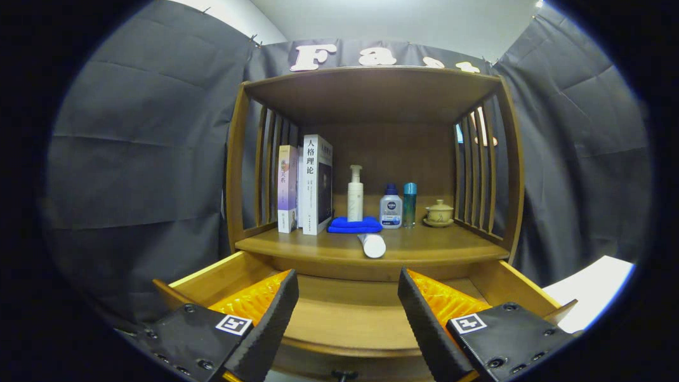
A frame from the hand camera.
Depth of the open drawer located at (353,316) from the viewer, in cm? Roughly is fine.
29 cm

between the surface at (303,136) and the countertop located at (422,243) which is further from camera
the surface at (303,136)

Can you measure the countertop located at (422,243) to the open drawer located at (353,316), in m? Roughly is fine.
0.22 m

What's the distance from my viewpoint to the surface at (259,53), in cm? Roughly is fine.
104 cm

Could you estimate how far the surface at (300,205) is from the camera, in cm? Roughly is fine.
53 cm

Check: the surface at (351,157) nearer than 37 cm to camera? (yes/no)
no

